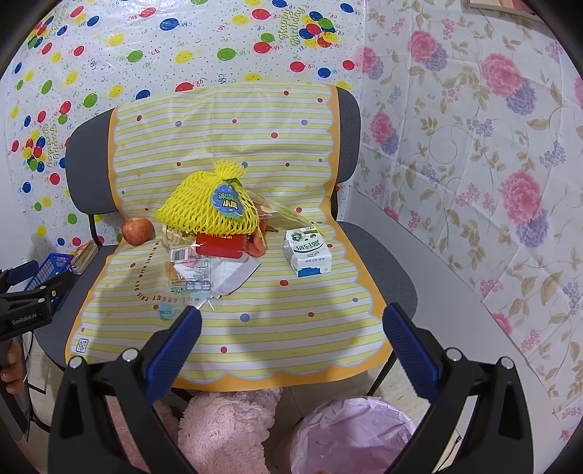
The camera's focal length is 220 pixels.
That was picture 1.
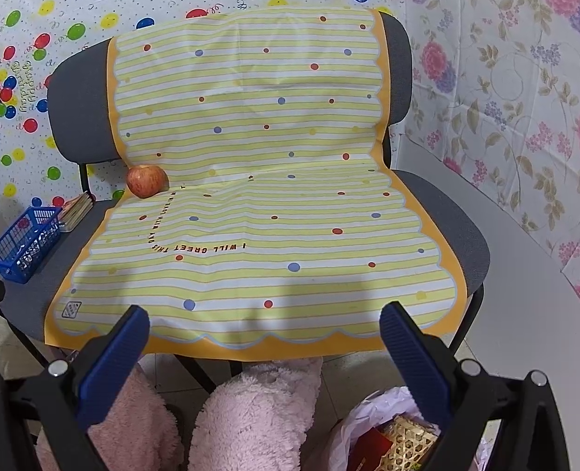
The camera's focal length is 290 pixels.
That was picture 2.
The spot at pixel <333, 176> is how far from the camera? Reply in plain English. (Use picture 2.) The camera is 0.560 metres from the spot at pixel <333, 176>.
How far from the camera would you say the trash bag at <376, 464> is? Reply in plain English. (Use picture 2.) Its depth is about 0.344 metres.
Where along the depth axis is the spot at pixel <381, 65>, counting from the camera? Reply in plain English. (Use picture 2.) The spot at pixel <381, 65> sits about 0.484 metres away.
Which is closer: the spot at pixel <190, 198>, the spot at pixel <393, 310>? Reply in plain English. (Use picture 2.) The nearer one is the spot at pixel <393, 310>.
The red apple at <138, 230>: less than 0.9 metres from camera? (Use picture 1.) yes
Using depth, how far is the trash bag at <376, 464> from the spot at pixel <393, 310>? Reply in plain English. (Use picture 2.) ~0.434 metres
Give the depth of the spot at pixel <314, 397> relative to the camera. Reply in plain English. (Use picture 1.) Depth: 0.605 metres.
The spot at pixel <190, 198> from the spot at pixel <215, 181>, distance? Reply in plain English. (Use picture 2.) Somewhere around 0.102 metres.
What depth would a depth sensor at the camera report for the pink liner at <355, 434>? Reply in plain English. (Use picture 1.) Approximately 0.369 metres.
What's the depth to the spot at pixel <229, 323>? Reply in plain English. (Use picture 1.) Estimated at 0.308 metres.
